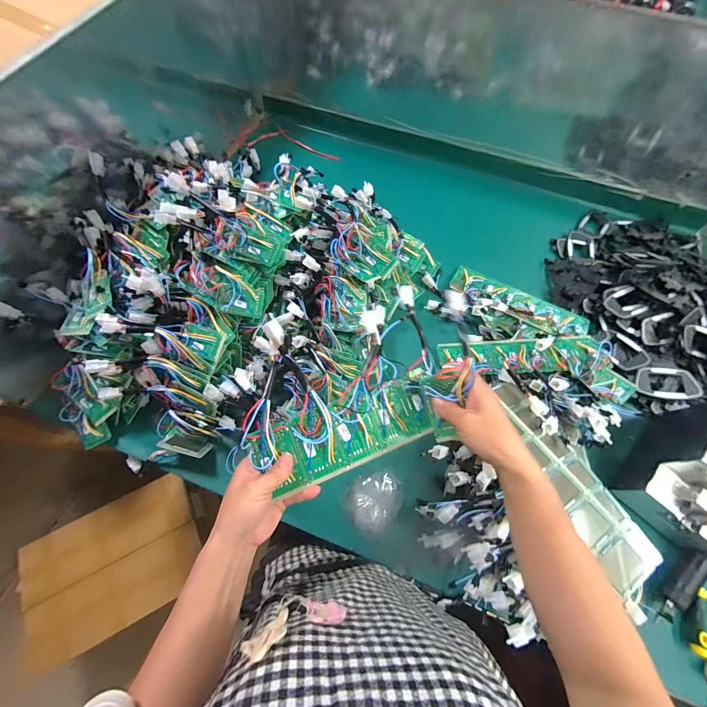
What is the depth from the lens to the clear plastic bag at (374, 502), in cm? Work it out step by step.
Edges: (377, 471), (377, 534)
Real size across the view ≈ 10.5 cm
Size in pixels = 534 - 471 = 63 px
Focal length ≈ 310 px
Depth = focal length · real size / size in pixels = 310 · 10.5 / 63 = 51.7 cm
